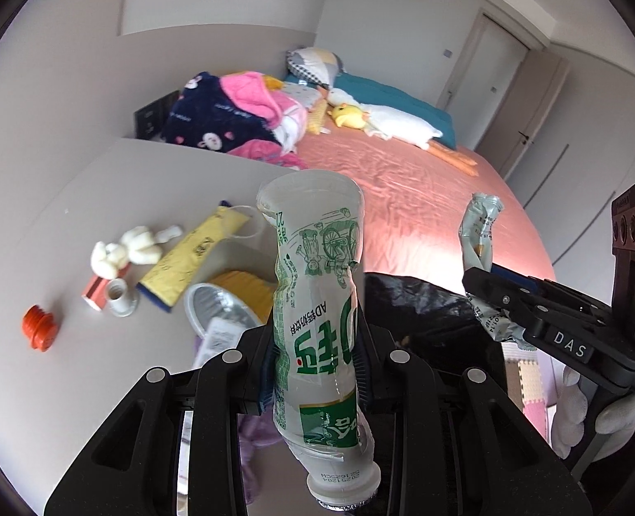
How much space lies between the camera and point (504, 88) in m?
2.591

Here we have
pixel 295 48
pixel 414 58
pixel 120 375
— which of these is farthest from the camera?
pixel 414 58

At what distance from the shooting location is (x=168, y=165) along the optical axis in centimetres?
33.5

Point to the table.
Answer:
(49,245)

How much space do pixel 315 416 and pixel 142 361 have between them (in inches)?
7.22

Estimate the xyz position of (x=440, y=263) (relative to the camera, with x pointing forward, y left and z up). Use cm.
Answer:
(90.2, -47.4, -2.2)

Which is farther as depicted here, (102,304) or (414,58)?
(414,58)

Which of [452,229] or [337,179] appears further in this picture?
[452,229]

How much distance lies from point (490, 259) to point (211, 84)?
1.945 feet

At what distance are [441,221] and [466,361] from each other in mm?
681

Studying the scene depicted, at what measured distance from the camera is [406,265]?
0.922 m

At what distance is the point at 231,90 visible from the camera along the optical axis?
457mm

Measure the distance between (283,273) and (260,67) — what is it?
51.81 inches

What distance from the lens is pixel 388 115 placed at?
133.1cm

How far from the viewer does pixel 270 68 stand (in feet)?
3.713

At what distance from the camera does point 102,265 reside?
0.172 m

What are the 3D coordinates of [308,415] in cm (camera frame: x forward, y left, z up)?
(7.7, 0.3, -5.5)

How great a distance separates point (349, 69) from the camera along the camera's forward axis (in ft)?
7.154
